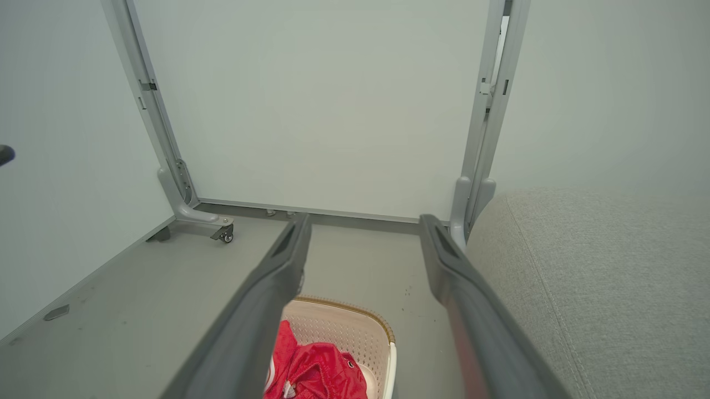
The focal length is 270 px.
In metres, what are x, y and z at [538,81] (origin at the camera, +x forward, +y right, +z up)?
(0.631, 0.440, 0.278)

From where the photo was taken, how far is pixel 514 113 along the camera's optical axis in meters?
0.675

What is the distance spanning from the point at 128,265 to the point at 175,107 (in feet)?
1.729

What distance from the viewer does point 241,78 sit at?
784mm

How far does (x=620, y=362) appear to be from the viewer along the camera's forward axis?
216 mm

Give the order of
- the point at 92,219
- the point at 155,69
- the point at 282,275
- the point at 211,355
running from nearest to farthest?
the point at 211,355
the point at 282,275
the point at 92,219
the point at 155,69

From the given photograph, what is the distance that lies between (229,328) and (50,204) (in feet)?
2.780

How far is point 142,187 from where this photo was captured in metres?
0.802

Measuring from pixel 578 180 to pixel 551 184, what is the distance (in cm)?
6.7

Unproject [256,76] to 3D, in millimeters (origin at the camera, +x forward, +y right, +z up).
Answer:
(772, -275, 350)

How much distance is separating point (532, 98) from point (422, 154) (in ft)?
0.965

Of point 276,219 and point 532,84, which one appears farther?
point 276,219

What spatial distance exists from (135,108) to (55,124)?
0.660ft

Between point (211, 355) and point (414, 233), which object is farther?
point (414, 233)

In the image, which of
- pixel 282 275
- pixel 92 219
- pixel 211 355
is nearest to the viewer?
pixel 211 355

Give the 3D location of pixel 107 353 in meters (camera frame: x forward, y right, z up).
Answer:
(0.592, -0.557, -0.350)

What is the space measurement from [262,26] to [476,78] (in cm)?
56.7

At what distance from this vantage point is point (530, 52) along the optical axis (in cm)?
60.8

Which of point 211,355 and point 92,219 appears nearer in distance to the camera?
point 211,355

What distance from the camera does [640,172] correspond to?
2.183 feet

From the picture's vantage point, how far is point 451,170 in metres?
0.782

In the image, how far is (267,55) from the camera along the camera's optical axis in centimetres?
74.0

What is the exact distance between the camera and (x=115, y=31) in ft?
2.236
